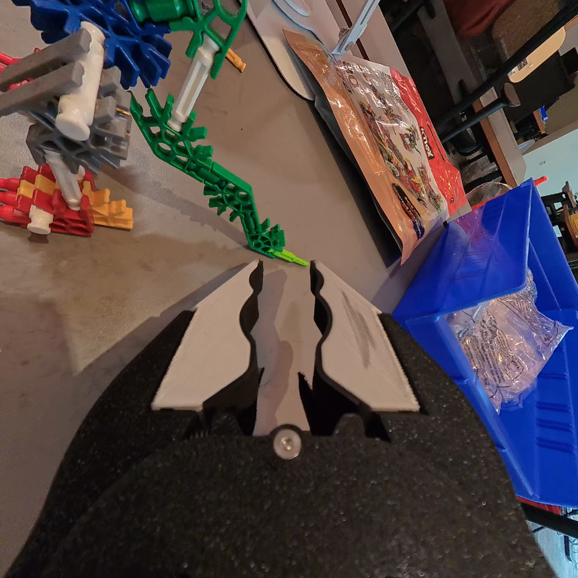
<question>Can you estimate how far the surface at x=445, y=227 is from the surface at x=450, y=145 in metres? Roughly is fine.</question>
<answer>Roughly 2.02 m in a straight line.</answer>
<question>In this photo, does the surface at x=526, y=421 lie less than 0.6 m from the point the shot was taken from?</question>
<answer>Yes.</answer>
<question>Need to know how much deeper the surface at x=450, y=145 is than the surface at x=90, y=405. Report lengths in metres. Roughly is fine.</question>
<answer>By about 1.74 m.</answer>
<question>Where along the depth axis is the surface at x=445, y=227, counting from the camera in metres? Roughly is fine.</question>
<answer>Its depth is about 0.38 m.</answer>
